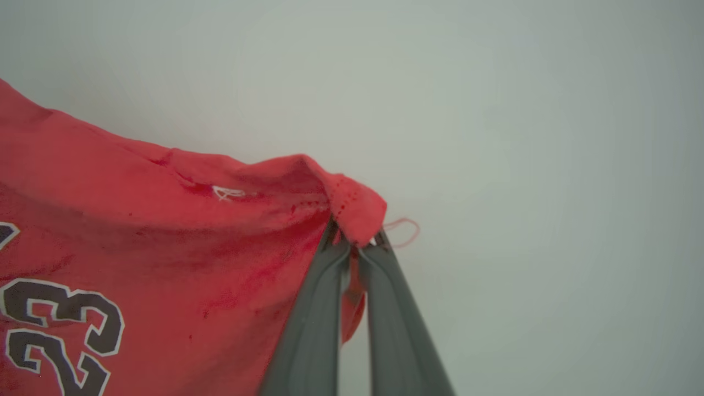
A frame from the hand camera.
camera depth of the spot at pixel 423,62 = 0.32 m.
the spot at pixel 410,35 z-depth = 0.31 m.
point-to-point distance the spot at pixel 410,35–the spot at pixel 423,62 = 0.03 m.
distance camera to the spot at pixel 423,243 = 0.37 m.
